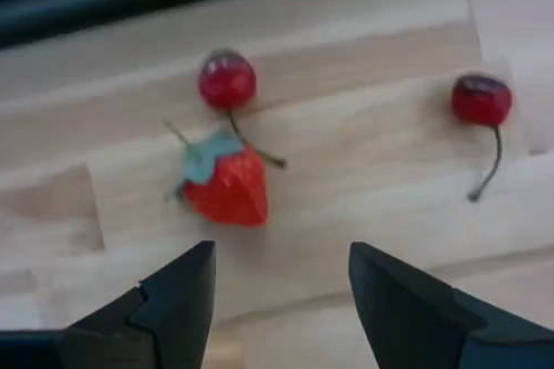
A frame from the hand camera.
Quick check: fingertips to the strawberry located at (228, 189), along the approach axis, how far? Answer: Close to 0.9 in.
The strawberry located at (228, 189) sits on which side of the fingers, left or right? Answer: Left for the strawberry located at (228, 189).
